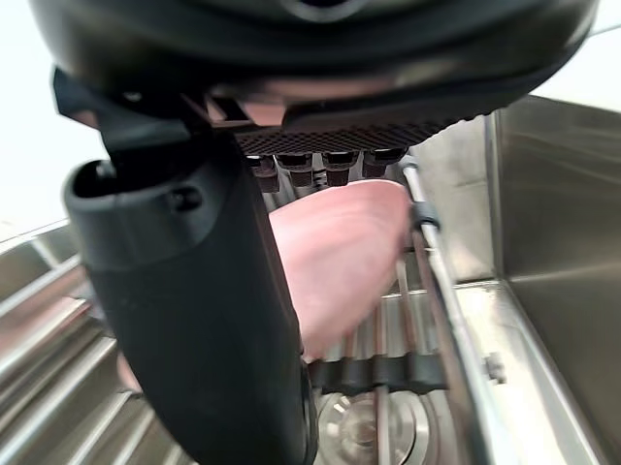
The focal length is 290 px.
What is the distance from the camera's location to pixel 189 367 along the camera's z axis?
0.055 meters

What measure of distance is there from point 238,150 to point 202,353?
4.2cm

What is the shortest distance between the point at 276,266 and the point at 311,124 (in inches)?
1.32

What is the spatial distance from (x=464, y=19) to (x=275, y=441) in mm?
88

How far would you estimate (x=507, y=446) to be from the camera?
0.253 ft

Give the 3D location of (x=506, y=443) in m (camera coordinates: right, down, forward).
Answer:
(0.050, 0.055, 0.077)

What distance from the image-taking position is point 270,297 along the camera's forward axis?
0.209 feet

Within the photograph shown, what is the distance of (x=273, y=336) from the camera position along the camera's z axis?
64mm

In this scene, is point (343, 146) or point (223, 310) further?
point (343, 146)

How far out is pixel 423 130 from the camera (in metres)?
0.067

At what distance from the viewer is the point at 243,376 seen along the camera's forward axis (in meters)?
0.059

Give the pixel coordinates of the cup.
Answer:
(342, 250)

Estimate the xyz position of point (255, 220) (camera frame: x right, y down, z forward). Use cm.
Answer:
(-1.3, -0.4, 6.1)

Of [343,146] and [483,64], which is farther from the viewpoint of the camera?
[343,146]

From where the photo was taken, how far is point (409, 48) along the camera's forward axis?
0.042 metres

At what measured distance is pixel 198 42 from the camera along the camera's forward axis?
4.0cm

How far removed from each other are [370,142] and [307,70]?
0.116 ft
